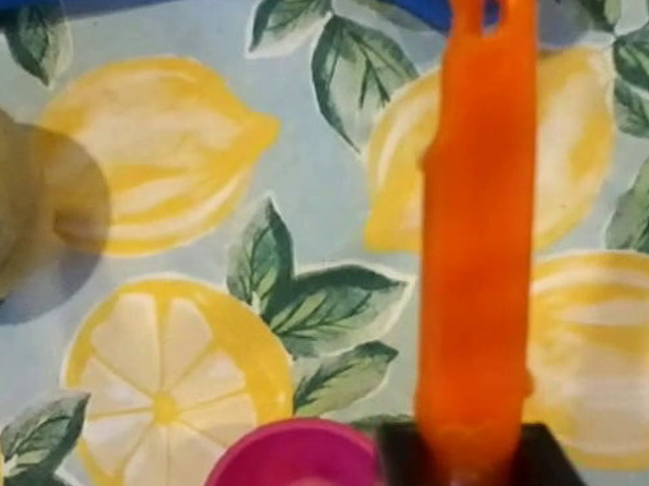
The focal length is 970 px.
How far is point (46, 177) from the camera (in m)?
0.322
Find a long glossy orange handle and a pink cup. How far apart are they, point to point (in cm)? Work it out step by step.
Long glossy orange handle: at (479, 163), depth ≈ 14.7 cm
Pink cup: at (296, 469), depth ≈ 28.1 cm
Gap across the image ≈ 6.6 cm
Depth gap = 28.1 - 14.7 = 13.4 cm
Straight-line distance = √(gap across the image² + depth gap²) = √(6.6² + 13.4²) = 14.9 cm
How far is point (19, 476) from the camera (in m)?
0.308
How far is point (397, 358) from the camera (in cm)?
30.1
